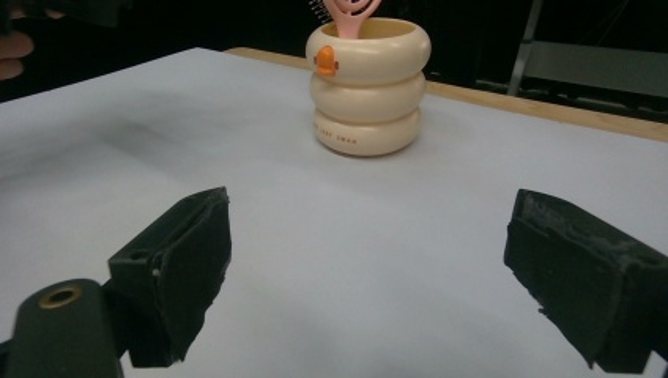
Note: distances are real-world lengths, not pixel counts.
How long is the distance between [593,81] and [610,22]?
233 mm

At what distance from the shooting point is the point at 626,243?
6.3 cm

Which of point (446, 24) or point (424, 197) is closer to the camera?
point (424, 197)

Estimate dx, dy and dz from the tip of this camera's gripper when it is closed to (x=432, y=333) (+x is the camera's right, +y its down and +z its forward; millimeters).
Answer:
(41, 66, 59)

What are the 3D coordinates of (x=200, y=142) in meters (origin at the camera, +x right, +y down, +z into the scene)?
(-0.132, -0.046, 0.341)

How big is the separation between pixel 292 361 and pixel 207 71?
47.4 centimetres

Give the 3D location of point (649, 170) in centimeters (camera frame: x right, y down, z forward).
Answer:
(25.2, -1.4, 27.1)

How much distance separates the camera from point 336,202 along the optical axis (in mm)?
257

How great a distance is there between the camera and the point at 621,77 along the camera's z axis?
4.353 ft

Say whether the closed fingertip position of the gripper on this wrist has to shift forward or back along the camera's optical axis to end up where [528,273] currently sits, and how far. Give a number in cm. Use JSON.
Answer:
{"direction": "back", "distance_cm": 2.8}

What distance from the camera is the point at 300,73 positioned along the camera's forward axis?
1.640 feet

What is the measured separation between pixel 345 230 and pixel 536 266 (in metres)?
0.16

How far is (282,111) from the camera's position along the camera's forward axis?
393mm

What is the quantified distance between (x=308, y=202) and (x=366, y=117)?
84 millimetres

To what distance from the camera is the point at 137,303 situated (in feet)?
0.20

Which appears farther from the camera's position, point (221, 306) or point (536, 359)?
point (221, 306)

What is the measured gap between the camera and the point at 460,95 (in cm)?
45.5

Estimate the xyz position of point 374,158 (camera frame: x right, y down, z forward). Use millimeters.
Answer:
(36, -27, 305)

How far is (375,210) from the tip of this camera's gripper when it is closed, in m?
0.14

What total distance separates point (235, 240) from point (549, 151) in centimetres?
27.4

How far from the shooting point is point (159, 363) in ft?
0.21

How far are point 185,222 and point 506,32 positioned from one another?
5.753 ft

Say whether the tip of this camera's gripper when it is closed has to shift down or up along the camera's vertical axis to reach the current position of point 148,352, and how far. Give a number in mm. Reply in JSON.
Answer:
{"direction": "down", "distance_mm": 24}

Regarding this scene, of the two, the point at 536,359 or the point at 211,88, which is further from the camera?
the point at 211,88

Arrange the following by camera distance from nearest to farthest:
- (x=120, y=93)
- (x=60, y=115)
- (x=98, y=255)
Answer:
(x=98, y=255) → (x=60, y=115) → (x=120, y=93)

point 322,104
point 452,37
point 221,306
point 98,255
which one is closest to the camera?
point 221,306

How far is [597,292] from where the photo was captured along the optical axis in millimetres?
64
